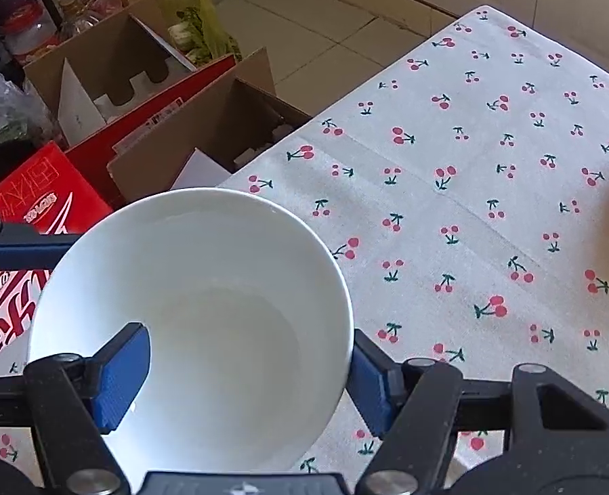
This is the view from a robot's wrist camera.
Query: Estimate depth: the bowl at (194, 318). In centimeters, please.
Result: 16.2 cm
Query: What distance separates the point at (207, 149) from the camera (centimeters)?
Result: 75.1 cm
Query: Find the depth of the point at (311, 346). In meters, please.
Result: 0.145 m
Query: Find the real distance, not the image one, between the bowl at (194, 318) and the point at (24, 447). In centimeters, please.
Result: 17.0 cm
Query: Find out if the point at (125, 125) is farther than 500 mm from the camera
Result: yes
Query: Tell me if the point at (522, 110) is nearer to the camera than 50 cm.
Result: yes
